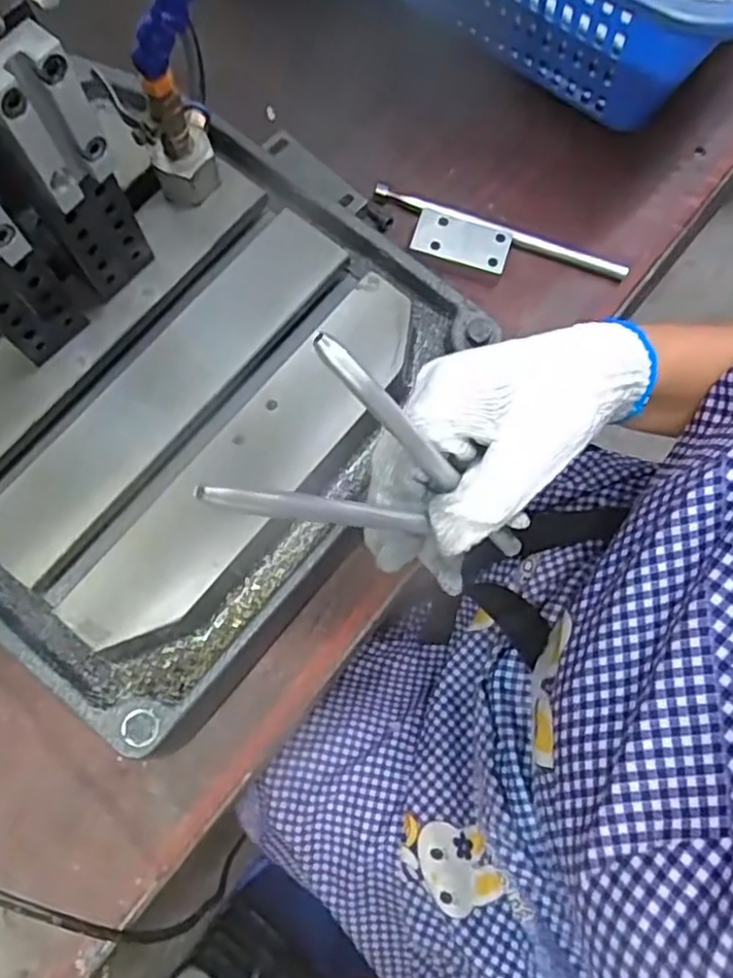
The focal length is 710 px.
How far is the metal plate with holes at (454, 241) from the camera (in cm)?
44.9
